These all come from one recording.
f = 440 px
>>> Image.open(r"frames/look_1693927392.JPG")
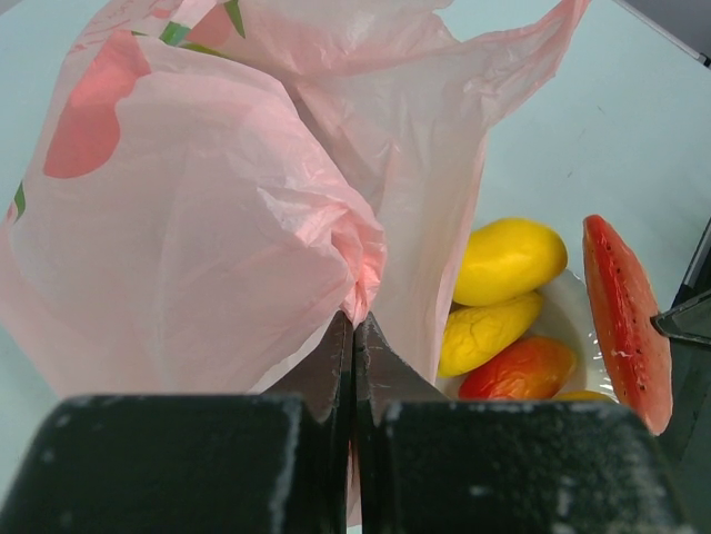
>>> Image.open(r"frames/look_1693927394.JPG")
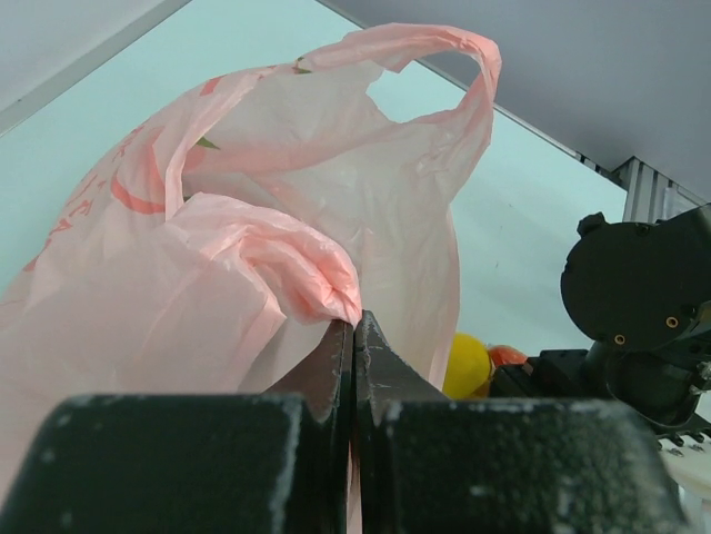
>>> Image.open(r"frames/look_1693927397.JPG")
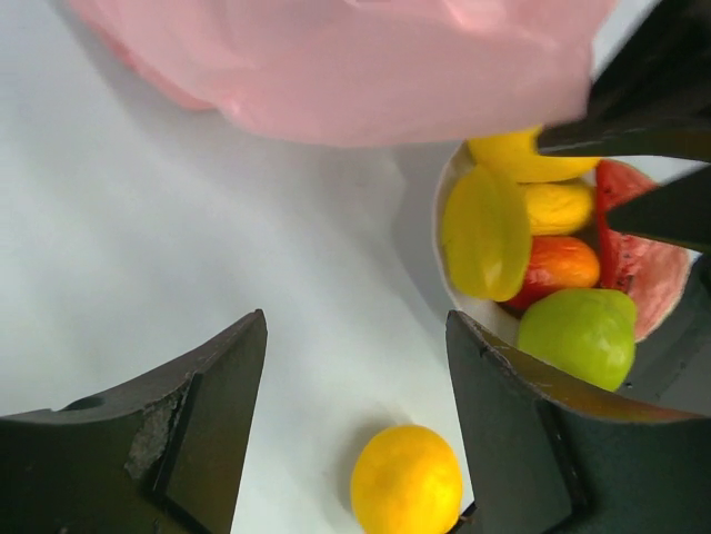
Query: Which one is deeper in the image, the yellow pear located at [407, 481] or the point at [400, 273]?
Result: The point at [400, 273].
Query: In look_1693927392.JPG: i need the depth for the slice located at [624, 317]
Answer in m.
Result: 0.296 metres.
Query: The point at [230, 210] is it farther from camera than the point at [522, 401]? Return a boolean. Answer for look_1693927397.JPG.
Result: True
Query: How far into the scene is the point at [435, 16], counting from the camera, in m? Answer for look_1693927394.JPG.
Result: 0.694 metres.
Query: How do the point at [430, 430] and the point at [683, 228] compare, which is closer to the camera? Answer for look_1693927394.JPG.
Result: The point at [430, 430].
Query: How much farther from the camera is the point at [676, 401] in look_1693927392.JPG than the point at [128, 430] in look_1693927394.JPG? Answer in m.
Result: 0.386 metres.
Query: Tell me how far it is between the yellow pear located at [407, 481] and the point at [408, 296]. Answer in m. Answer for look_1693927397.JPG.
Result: 0.135 metres.
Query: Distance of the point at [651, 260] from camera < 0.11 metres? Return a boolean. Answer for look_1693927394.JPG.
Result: False
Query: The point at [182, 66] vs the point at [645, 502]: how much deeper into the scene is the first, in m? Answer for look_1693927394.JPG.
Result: 0.521 metres.
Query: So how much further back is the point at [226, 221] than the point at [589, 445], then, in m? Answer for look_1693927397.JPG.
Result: 0.252 metres.
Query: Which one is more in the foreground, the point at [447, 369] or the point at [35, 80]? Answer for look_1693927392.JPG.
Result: The point at [447, 369].
